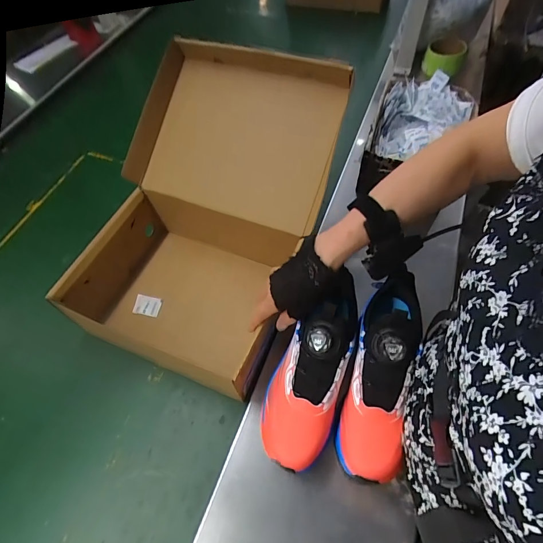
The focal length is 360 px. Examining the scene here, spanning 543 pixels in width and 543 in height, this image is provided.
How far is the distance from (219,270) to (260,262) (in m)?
0.075

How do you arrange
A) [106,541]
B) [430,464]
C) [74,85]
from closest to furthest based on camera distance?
1. [430,464]
2. [106,541]
3. [74,85]

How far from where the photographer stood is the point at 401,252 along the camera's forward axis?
0.421 metres

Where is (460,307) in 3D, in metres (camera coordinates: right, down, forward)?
(0.147, 0.028, 0.277)

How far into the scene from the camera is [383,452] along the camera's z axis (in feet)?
1.320

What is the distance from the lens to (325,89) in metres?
0.543

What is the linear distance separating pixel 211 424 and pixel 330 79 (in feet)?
1.717

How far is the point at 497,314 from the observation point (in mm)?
240

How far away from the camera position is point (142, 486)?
0.466 metres

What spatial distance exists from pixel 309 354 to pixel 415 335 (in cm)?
12.3

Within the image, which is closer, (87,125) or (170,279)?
(170,279)

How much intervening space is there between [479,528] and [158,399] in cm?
41.3

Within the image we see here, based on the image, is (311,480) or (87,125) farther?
(87,125)

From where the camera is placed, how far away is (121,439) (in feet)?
1.628

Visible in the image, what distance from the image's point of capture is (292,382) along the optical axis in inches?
17.04

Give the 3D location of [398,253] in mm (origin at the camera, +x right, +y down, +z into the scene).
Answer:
(151, -21, 422)

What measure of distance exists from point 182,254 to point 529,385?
55.4 centimetres

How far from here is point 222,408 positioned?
0.521 m

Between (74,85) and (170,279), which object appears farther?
(74,85)

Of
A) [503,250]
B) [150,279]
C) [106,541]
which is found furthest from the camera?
[150,279]

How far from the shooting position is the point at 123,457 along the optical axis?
19.05 inches

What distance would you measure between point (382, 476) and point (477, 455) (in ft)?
0.661

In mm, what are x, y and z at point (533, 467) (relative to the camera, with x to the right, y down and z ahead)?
(140, 105, 191)
